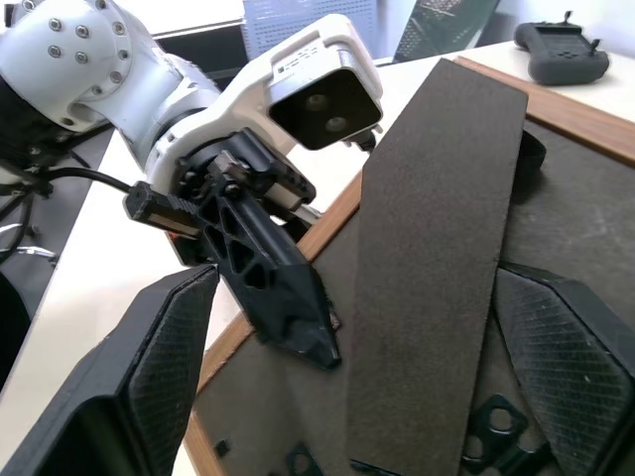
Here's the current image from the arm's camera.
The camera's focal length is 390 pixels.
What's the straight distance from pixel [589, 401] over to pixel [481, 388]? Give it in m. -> 0.030
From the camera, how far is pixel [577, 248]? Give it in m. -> 0.097
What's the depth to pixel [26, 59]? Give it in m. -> 0.162
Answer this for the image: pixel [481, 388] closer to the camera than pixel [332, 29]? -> Yes
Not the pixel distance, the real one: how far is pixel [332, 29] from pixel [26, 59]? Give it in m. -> 0.128
